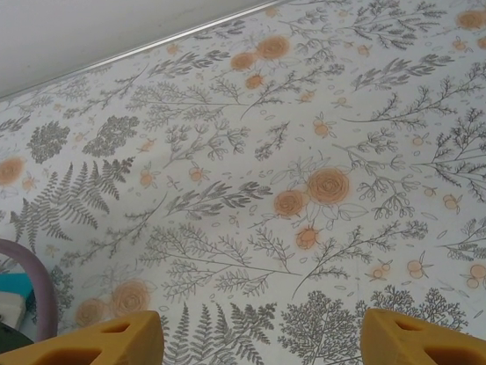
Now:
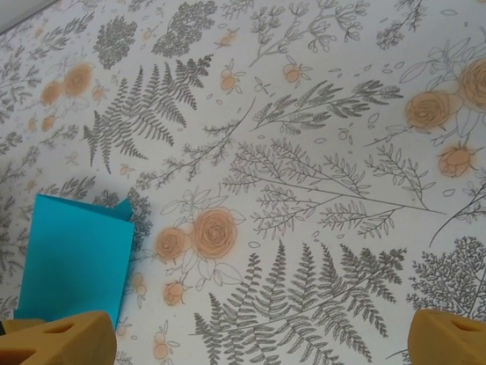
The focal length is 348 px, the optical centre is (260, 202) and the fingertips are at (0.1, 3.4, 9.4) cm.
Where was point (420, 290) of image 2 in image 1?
[286, 333]
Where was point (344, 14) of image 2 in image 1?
[233, 135]
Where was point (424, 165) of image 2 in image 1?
[287, 241]
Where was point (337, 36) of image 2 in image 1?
[229, 150]
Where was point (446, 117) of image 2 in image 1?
[300, 208]
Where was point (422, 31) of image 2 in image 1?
[283, 150]
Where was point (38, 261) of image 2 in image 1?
out of view
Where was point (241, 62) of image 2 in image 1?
[157, 164]
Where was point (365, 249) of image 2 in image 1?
[248, 305]
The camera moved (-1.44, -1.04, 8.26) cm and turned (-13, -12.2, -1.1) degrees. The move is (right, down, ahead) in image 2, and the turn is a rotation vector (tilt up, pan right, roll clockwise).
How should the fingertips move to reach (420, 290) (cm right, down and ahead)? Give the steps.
Match in image 1: (286, 333)
Lens distortion: small
Without the rotation = (286, 333) rotated by (13, 12.2, 1.1) degrees = (358, 253)
Disparity in x = 358 − 420 = -62 px
Pixels from centre = 358 − 260 = 98 px
Depth = (focal length × move right − pixels from centre × move ahead) / disparity = (348 × (-1.44) − 98 × 8.26) / (-62) = (-501.12 − 809.48) / (-62) = -1310.6 / (-62) = 21.1 cm
Right of the camera = (x − centre x) × depth / focal length = (420 − 260) × 21.1 / 348 = 9.7 cm
Down from the camera = (y − centre y) × depth / focal length = (290 − 202) × 21.1 / 348 = 5.3 cm
Offset = (right, down, depth) − fingertips = (9.7, 5.3, 21.1) − (0.1, 3.4, 9.4) = (9.6, 1.9, 11.7) cm
Between the fingers? no
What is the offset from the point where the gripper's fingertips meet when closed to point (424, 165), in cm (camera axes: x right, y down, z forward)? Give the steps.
Match in image 1: (287, 241)
Lens distortion: small
Without the rotation = (287, 241) rotated by (13, 12.2, 1.1) degrees = (364, 163)
Disparity in x = 364 − 424 = -60 px
Pixels from centre = 364 − 260 = 104 px
Depth = (focal length × move right − pixels from centre × move ahead) / disparity = (348 × (-1.44) − 104 × 8.26) / (-60) = (-501.12 − 859.04) / (-60) = -1360.16 / (-60) = 22.7 cm
Right of the camera = (x − centre x) × depth / focal length = (424 − 260) × 22.7 / 348 = 10.7 cm
Down from the camera = (y − centre y) × depth / focal length = (165 − 202) × 22.7 / 348 = -2.4 cm
Offset = (right, down, depth) − fingertips = (10.7, -2.4, 22.7) − (0.1, 3.4, 9.4) = (10.6, -5.8, 13.3) cm
Between the fingers? no
